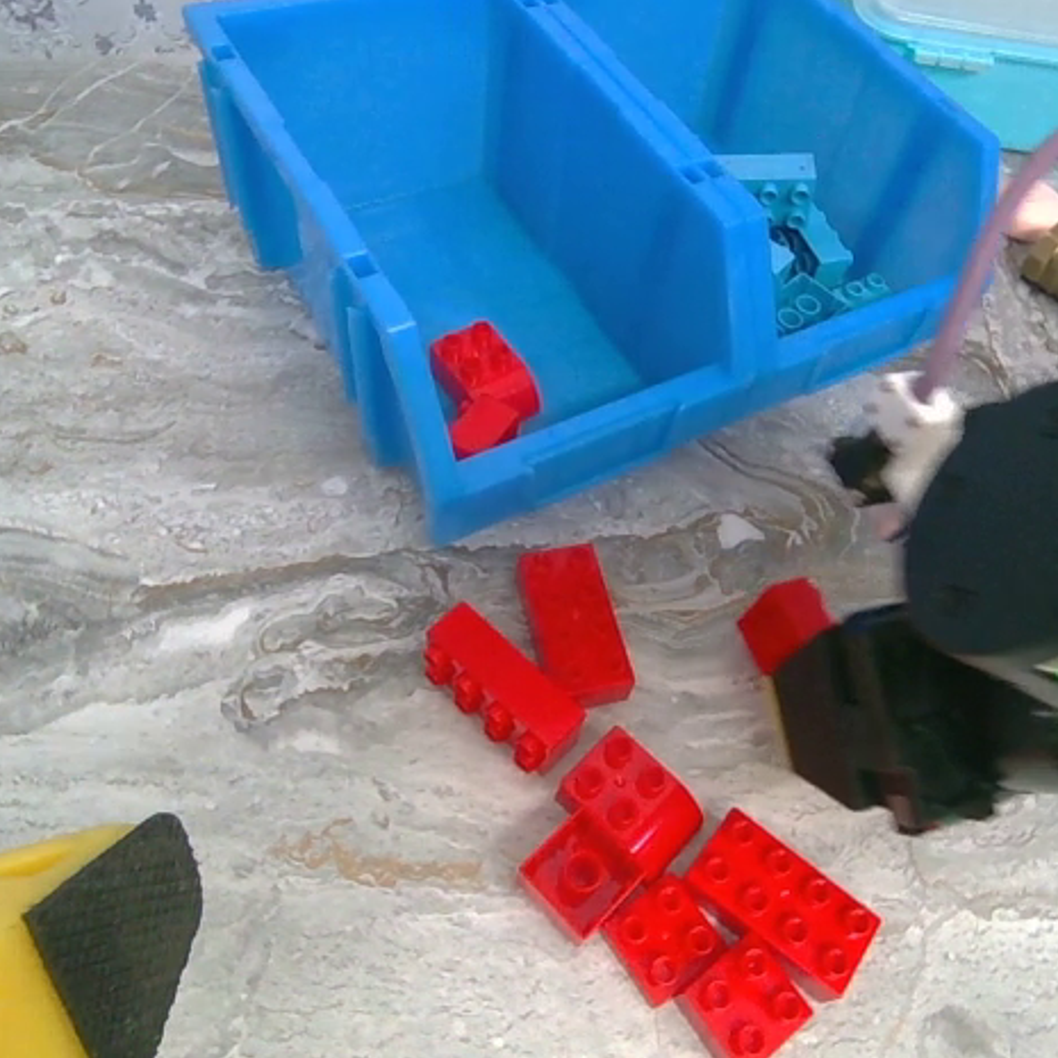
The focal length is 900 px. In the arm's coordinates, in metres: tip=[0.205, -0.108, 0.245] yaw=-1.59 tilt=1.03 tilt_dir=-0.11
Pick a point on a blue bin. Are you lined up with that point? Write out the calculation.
Blue bin: pixel (622, 437)
Going straight down, the gripper lands at: (515, 1042)
Offset right in the image ≈ 0.028 m
Offset up in the image ≈ 0.215 m
Image right, in the arm's axes = (cos(yaw), sin(yaw)) = (cos(-1.59), sin(-1.59)) = (-0.019, -1.000)
Image up, in the arm's axes = (-sin(yaw), cos(yaw)) = (1.000, -0.019)
Move = offset right * image right + offset up * image up = 0.028 * (-0.019, -1.000) + 0.215 * (1.000, -0.019) = (0.214, -0.032) m
New position = tip + move = (0.205, -0.108) + (0.214, -0.032) = (0.419, -0.140) m
Length of the move = sqrt(0.214^2 + (-0.032)^2) = 0.216 m
Lined up (within 0.02 m)? 0.216 >= 0.02, so no
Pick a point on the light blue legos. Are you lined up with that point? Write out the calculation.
Light blue legos: pixel (811, 233)
Going straight down, the gripper lands at: (515, 1042)
Offset right in the image ≈ 0.132 m
Offset up in the image ≈ 0.377 m
Image right, in the arm's axes = (cos(yaw), sin(yaw)) = (cos(-1.59), sin(-1.59)) = (-0.019, -1.000)
Image up, in the arm's axes = (-sin(yaw), cos(yaw)) = (1.000, -0.019)
Move = offset right * image right + offset up * image up = 0.132 * (-0.019, -1.000) + 0.377 * (1.000, -0.019) = (0.374, -0.139) m
New position = tip + move = (0.205, -0.108) + (0.374, -0.139) = (0.579, -0.247) m
Length of the move = sqrt(0.374^2 + (-0.139)^2) = 0.399 m
Lined up (within 0.02 m)? 0.399 >= 0.02, so no
